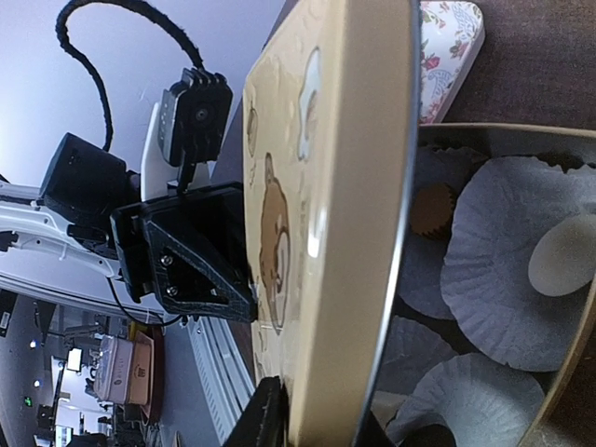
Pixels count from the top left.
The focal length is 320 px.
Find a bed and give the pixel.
This photo doesn't show any bed.
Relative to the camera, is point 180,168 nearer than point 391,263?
no
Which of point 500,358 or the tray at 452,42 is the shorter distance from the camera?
Point 500,358, by the look of it.
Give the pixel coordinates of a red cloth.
I can't see the red cloth here.
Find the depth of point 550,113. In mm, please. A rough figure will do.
The depth is 122 millimeters.
